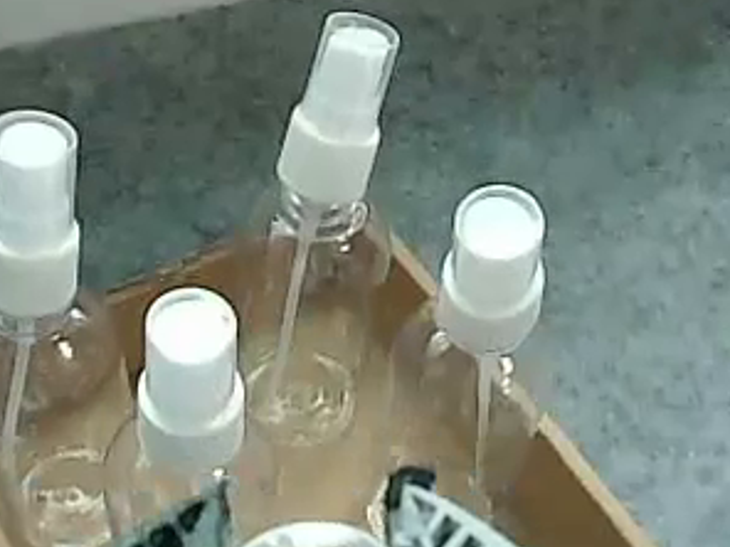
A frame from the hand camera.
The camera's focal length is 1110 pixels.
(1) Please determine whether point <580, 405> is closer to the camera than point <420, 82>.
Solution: yes
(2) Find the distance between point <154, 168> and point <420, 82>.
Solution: about 11.7 cm
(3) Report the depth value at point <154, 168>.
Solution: about 41.9 cm
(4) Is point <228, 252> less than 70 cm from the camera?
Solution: yes
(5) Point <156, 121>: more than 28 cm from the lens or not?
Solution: yes
